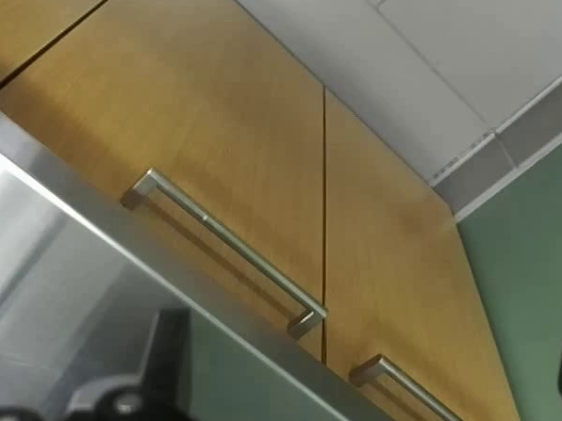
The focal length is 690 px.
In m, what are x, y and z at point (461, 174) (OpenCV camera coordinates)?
(0.347, -0.067, 1.363)

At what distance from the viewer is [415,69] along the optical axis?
1.345 m

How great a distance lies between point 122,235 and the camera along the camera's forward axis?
0.409 metres

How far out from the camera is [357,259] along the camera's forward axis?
2.457ft

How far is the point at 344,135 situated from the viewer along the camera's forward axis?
1.091 metres

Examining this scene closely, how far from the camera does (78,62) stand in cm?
57.5

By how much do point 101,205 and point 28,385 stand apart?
147 mm

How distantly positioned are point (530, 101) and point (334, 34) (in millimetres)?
395

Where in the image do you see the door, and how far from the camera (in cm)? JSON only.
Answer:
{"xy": [390, 265], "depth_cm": 82.0}

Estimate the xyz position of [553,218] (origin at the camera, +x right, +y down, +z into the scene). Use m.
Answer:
(0.403, 0.013, 1.050)

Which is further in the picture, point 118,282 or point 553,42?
point 553,42

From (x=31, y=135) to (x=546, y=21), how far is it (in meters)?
1.097

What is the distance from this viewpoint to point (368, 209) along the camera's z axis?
913 millimetres

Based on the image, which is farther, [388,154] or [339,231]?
[388,154]

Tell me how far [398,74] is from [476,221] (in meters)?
0.329

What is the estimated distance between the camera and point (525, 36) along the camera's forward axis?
130.8 centimetres

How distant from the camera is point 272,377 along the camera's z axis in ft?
1.457

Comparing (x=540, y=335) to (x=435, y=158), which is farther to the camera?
(x=435, y=158)
